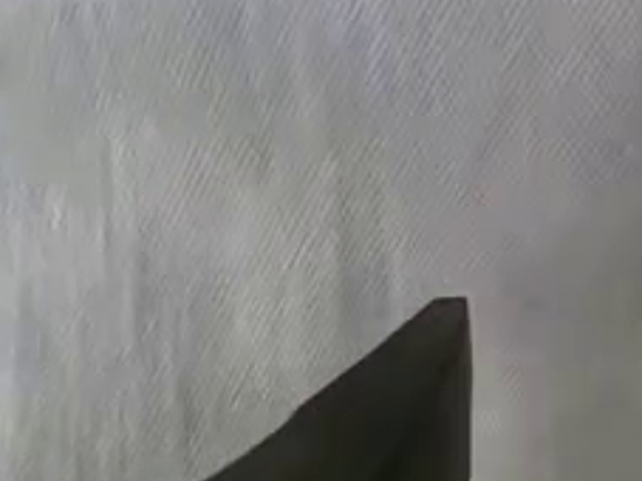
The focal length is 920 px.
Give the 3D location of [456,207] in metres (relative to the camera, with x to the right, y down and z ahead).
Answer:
(0.018, -0.004, 0.120)

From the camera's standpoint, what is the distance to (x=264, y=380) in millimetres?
128

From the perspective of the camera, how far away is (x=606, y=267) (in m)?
0.116

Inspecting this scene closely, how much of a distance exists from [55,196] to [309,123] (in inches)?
1.38

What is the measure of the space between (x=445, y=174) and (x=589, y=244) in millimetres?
21

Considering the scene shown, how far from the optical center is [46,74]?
0.418ft

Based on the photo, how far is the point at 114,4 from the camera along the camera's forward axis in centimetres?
12.5

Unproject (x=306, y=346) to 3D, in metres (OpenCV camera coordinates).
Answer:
(-0.001, 0.014, 0.126)

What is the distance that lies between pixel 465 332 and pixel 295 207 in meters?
0.037

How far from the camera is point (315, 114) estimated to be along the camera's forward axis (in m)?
0.122

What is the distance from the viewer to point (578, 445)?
0.119 meters

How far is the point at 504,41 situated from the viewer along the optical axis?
115 millimetres

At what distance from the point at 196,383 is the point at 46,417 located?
0.066 feet

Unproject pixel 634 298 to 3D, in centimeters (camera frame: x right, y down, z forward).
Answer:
(4.1, 0.8, 11.6)

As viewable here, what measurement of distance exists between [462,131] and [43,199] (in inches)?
2.21

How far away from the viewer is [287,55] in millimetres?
122

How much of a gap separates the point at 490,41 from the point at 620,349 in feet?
0.144

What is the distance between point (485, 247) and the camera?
11.9 centimetres
